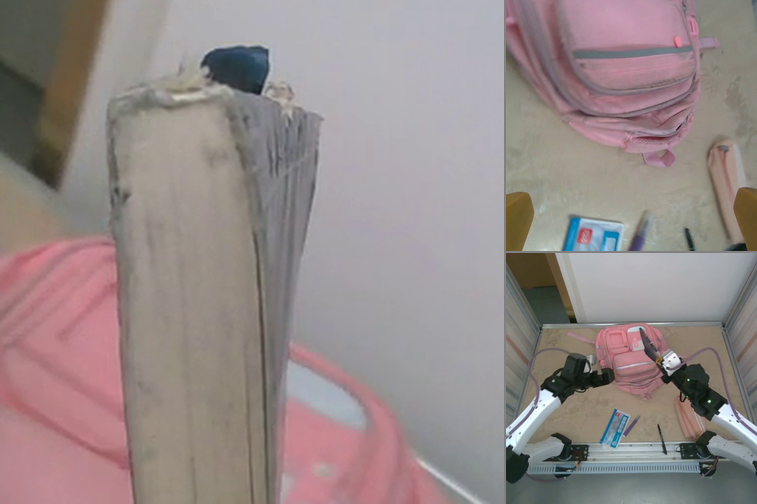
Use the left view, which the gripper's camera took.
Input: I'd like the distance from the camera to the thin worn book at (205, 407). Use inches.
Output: about 2.1 inches
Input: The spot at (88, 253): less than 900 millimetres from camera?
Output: yep
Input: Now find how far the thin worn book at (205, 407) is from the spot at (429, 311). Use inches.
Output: about 25.5 inches
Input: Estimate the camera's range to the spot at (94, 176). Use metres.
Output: about 0.851 metres
